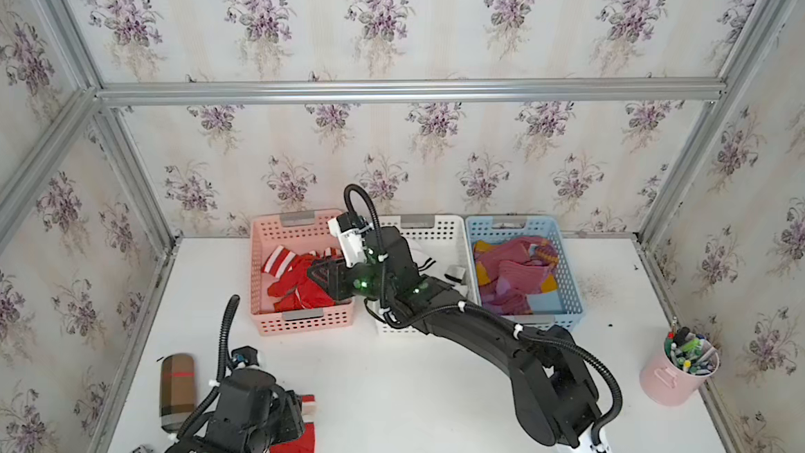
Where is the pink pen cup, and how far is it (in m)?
(673, 376), 0.877 m
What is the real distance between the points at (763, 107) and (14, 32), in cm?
124.6
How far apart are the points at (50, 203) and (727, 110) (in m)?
1.25
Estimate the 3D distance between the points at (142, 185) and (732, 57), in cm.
119.6
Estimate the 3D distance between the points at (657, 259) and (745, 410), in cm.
41.8
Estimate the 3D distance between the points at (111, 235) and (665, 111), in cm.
115.8
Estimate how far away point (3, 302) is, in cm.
75.3
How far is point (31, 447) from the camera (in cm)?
80.5
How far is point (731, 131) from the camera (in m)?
0.98
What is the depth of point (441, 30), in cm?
91.5
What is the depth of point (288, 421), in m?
0.72
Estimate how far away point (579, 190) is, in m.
1.18
